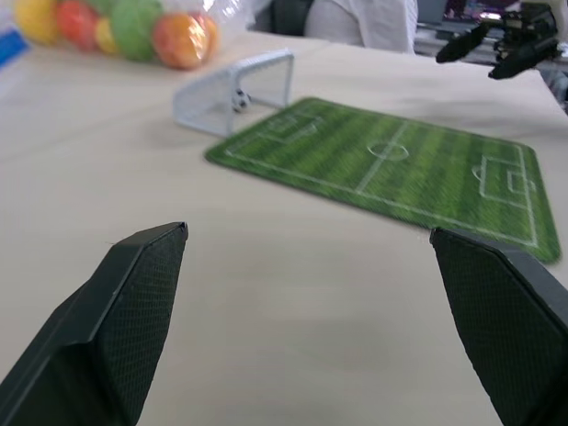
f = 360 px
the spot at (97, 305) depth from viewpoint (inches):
2.4
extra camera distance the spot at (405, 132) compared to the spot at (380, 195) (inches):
3.9
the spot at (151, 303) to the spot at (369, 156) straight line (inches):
9.2
